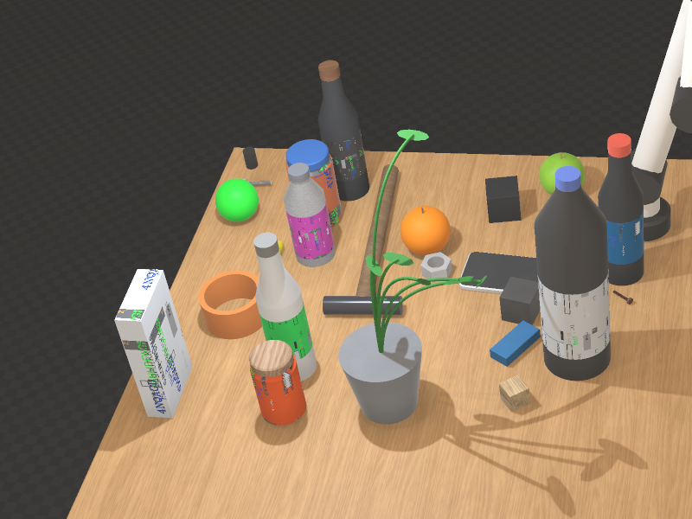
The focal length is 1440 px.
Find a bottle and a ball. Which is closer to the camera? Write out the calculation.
Bottle: at (623, 214), depth ~ 191.7 cm
Ball: at (236, 200), depth ~ 218.3 cm
Comparison: 191.7 < 218.3
Answer: bottle
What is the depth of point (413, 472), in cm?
180.7
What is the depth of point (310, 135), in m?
3.60
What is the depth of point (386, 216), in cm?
215.6
